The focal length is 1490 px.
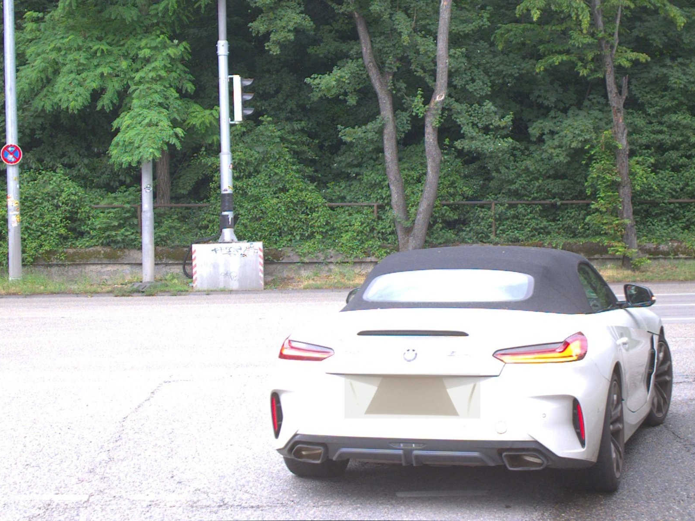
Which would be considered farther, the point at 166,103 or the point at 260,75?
the point at 260,75

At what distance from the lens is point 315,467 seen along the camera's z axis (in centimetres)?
749

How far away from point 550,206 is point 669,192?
2541 mm

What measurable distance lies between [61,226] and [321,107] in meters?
6.72

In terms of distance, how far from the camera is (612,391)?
296 inches

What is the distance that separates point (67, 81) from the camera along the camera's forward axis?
103 feet

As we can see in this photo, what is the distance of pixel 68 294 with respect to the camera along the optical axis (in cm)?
2936

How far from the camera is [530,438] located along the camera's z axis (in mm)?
7162

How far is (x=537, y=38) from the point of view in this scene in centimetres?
3138

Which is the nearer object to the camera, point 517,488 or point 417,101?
point 517,488

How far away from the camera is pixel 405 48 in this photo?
102 ft

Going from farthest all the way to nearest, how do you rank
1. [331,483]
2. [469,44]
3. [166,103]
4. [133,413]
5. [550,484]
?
[469,44] → [166,103] → [133,413] → [331,483] → [550,484]

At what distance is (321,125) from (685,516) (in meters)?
27.1

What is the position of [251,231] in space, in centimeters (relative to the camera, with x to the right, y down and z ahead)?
(-204, -62, 3156)

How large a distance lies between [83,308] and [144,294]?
342 cm

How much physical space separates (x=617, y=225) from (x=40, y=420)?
69.0 ft

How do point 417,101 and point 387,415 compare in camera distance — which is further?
point 417,101

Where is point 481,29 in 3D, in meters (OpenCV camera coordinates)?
(2.78, -4.76, 30.98)

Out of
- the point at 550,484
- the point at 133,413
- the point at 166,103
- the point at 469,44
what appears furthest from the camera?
the point at 469,44

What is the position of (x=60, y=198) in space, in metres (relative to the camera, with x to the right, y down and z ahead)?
(-6.08, -1.31, 31.44)

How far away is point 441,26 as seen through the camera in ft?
106

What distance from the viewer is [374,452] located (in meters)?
7.28

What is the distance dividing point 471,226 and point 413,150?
2359mm
